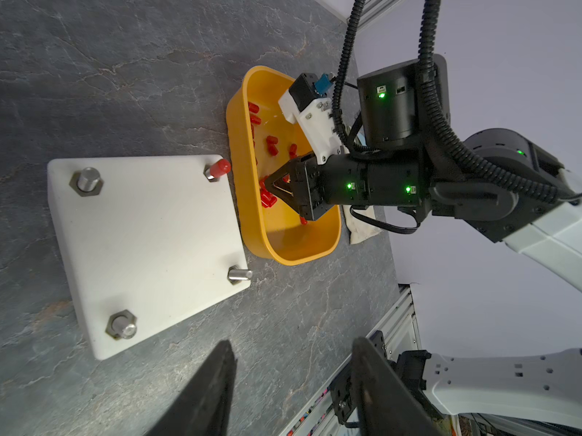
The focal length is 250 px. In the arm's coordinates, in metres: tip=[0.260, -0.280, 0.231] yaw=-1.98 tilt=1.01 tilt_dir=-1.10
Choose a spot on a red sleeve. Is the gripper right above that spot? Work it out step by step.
Red sleeve: at (218, 168)
Spot straight below the gripper: (178, 322)
Gap right in the image ≈ 0.013 m
Gap up in the image ≈ 0.104 m
Image right, in the arm's axes = (cos(yaw), sin(yaw)) = (cos(-1.98), sin(-1.98)) = (-0.398, -0.917)
Image up, in the arm's axes = (-sin(yaw), cos(yaw)) = (0.917, -0.398)
Move = gap right × image right + gap up × image up = 0.013 × (-0.398, -0.917) + 0.104 × (0.917, -0.398) = (0.090, -0.053) m
New position = tip + move = (0.260, -0.280) + (0.090, -0.053) = (0.350, -0.333) m
Length of the move = √(0.090² + (-0.053)²) = 0.104 m
Lined up (within 0.02 m)? 0.104 ≥ 0.02, so no
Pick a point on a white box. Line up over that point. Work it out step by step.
White box: at (148, 246)
Spot straight below the gripper: (178, 322)
Gap right in the image ≈ -0.025 m
Gap up in the image ≈ 0.046 m
Image right, in the arm's axes = (cos(yaw), sin(yaw)) = (cos(-1.98), sin(-1.98)) = (-0.398, -0.917)
Image up, in the arm's axes = (-sin(yaw), cos(yaw)) = (0.917, -0.398)
Move = gap right × image right + gap up × image up = -0.025 × (-0.398, -0.917) + 0.046 × (0.917, -0.398) = (0.052, 0.005) m
New position = tip + move = (0.260, -0.280) + (0.052, 0.005) = (0.312, -0.275) m
Length of the move = √(0.052² + 0.005²) = 0.052 m
Lined up before the move (within 0.02 m)? 0.052 ≥ 0.02, so no
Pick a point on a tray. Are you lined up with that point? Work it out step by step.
Tray: at (251, 188)
Spot straight below the gripper: (178, 322)
Gap right in the image ≈ 0.092 m
Gap up in the image ≈ 0.125 m
Image right, in the arm's axes = (cos(yaw), sin(yaw)) = (cos(-1.98), sin(-1.98)) = (-0.398, -0.917)
Image up, in the arm's axes = (-sin(yaw), cos(yaw)) = (0.917, -0.398)
Move = gap right × image right + gap up × image up = 0.092 × (-0.398, -0.917) + 0.125 × (0.917, -0.398) = (0.078, -0.134) m
New position = tip + move = (0.260, -0.280) + (0.078, -0.134) = (0.338, -0.414) m
Length of the move = √(0.078² + (-0.134)²) = 0.155 m
Lined up (within 0.02 m)? 0.155 ≥ 0.02, so no
